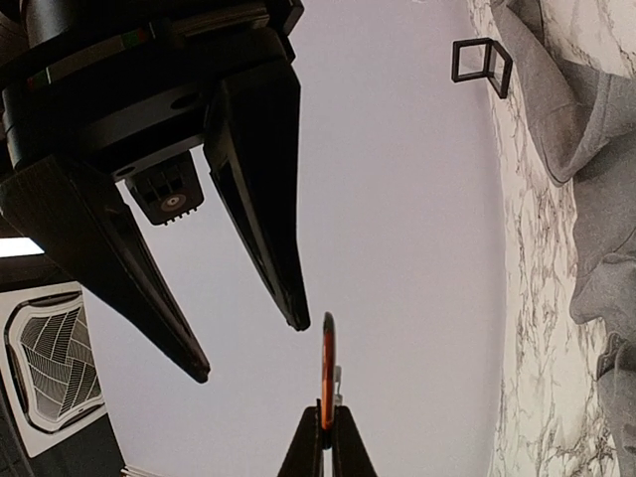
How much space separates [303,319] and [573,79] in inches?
12.98

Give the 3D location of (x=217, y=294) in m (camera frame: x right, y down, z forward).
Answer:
(-0.213, 0.098, 0.635)

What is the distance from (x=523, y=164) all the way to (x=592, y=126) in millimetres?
238

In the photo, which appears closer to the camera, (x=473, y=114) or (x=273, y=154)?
(x=273, y=154)

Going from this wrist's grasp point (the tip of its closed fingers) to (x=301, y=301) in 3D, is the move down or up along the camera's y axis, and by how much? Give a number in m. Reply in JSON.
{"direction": "up", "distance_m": 0.036}

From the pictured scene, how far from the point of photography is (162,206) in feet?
0.56

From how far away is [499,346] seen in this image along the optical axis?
1.749ft

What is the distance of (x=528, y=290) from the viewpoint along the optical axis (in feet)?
1.35

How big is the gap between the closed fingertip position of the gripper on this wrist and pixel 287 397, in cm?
58.7

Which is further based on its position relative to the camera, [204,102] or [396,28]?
[396,28]

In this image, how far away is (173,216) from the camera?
0.604 ft

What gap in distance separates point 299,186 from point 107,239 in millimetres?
540

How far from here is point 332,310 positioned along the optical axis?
1.943 feet

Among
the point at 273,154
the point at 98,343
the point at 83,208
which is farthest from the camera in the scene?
the point at 98,343

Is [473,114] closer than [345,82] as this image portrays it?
Yes

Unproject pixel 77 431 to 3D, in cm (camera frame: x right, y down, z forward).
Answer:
(-154.2, 116.3, 146.6)

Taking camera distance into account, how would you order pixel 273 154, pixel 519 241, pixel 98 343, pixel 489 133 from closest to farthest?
pixel 273 154
pixel 519 241
pixel 489 133
pixel 98 343

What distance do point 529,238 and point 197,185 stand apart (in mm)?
421

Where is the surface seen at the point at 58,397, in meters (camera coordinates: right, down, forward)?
(-1.563, 0.891, 1.393)

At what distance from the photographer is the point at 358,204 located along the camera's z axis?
1.889ft

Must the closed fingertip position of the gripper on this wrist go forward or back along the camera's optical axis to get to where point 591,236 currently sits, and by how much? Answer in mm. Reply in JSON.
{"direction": "forward", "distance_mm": 144}

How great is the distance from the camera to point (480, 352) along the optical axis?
542mm

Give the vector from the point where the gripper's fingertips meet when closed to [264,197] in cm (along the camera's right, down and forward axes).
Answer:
(-1.7, -6.5, -0.7)

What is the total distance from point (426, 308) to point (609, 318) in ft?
1.16

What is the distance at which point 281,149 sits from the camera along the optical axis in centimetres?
8.2

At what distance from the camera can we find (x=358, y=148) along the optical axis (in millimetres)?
571

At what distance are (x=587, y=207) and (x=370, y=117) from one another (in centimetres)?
40.8
